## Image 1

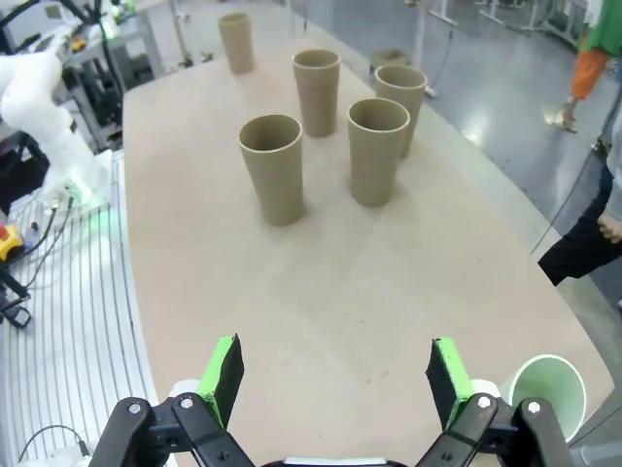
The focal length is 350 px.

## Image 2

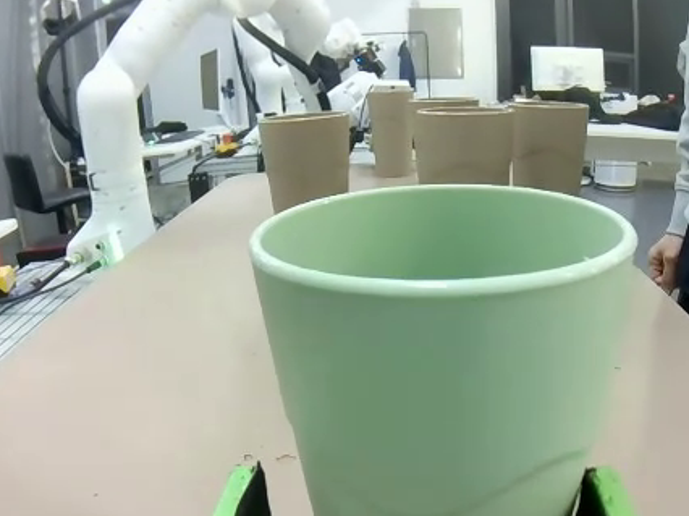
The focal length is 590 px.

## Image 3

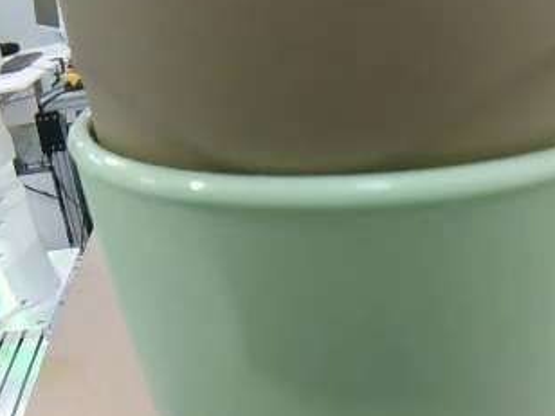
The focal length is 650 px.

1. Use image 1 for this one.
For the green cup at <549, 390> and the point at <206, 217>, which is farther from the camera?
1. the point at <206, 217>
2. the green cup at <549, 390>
1
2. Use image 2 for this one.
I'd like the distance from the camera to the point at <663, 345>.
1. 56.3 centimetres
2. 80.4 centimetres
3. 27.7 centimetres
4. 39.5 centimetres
4
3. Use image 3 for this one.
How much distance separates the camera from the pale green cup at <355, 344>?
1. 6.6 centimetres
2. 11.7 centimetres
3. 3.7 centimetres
1
